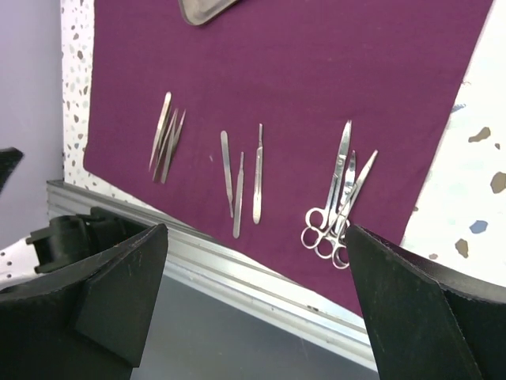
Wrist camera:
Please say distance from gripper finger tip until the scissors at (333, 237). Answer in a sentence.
The scissors at (333, 237) sits 0.246 meters from the gripper's fingertips.

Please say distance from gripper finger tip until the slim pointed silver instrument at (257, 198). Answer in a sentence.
The slim pointed silver instrument at (257, 198) sits 0.280 meters from the gripper's fingertips.

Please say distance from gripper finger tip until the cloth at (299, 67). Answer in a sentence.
The cloth at (299, 67) sits 0.290 meters from the gripper's fingertips.

